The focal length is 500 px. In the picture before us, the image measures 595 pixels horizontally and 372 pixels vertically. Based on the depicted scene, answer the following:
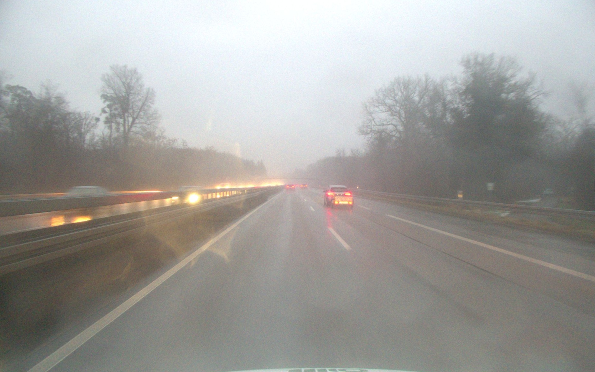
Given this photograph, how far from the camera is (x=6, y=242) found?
19.8ft

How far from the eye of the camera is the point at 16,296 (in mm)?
6038

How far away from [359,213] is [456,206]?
6008 millimetres

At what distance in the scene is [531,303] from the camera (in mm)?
6650

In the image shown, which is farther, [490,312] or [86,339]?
[490,312]

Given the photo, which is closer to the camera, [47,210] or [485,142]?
[47,210]

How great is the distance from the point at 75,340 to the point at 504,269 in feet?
25.2

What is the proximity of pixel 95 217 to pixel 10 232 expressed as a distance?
2.63 metres

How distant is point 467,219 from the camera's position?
100 feet

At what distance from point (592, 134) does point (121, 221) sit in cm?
3076

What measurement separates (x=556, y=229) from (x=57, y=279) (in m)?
16.7

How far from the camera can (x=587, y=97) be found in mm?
31962

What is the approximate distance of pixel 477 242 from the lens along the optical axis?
14.3 meters

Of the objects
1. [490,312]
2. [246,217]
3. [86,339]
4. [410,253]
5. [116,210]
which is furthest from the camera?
[246,217]

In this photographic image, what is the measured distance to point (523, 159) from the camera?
71.6 meters

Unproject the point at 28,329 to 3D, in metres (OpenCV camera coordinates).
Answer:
(-2.72, 1.39, 4.97)

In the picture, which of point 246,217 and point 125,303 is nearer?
point 125,303

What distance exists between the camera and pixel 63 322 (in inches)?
213

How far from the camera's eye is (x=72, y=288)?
599 cm

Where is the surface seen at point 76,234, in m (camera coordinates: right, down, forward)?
(-3.54, 0.77, 7.86)

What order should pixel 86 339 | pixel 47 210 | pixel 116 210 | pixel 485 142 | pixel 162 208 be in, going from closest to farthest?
pixel 86 339 < pixel 47 210 < pixel 116 210 < pixel 162 208 < pixel 485 142

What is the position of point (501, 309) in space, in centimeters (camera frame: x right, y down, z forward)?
(250, 151, 628)

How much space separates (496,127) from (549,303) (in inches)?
2303
